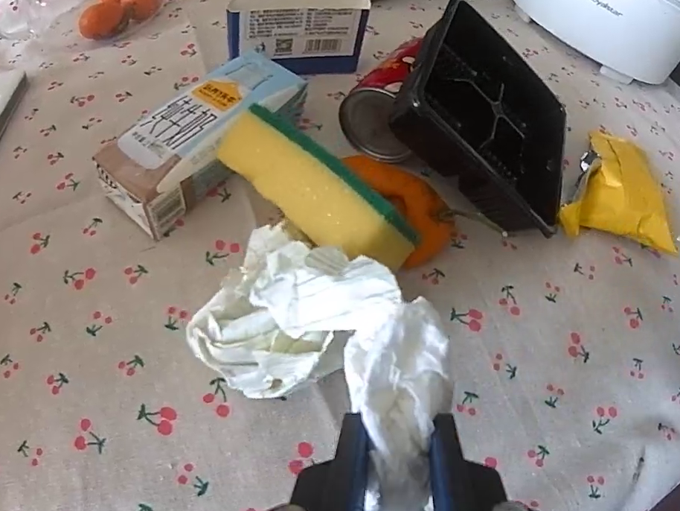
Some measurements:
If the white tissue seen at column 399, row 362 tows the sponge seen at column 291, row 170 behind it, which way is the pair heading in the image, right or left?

Right.

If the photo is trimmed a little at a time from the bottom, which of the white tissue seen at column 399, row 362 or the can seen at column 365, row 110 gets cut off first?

The white tissue.

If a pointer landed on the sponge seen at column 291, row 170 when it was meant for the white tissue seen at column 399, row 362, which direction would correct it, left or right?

Right.

